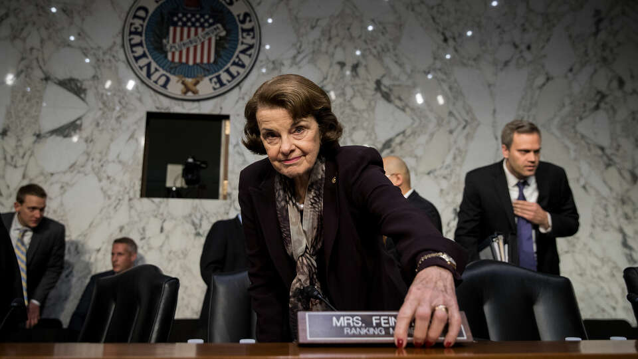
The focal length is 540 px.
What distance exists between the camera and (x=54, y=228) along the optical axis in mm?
4289

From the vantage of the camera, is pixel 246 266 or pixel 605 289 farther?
pixel 605 289

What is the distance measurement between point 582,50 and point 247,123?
178 inches

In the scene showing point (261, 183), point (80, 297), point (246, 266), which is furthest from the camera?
point (80, 297)

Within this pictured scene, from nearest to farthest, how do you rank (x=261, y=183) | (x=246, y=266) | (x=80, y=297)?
1. (x=261, y=183)
2. (x=246, y=266)
3. (x=80, y=297)

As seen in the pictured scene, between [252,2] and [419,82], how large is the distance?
166 cm

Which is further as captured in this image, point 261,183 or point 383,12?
point 383,12

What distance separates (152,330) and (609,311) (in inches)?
168

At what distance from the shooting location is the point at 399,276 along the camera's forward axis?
146 centimetres

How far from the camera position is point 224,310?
182 centimetres

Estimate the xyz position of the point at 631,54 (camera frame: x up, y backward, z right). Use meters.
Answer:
(1.16, -5.05, 2.90)

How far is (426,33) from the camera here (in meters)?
5.00

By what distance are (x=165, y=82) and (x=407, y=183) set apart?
7.99 ft

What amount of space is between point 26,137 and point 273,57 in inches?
86.2

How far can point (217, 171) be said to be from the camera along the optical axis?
4773 mm

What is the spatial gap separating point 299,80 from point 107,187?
11.7 feet

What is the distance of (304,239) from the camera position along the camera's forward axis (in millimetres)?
1476

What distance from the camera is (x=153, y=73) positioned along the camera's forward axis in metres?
4.73

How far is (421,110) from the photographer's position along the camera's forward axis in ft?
16.0

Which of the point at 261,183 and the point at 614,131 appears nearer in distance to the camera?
the point at 261,183

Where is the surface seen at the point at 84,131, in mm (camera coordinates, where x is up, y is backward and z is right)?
(407, -4598, -1984)

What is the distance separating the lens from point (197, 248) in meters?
4.50

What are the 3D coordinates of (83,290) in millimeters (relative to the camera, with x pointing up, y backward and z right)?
(-898, -4391, -1900)
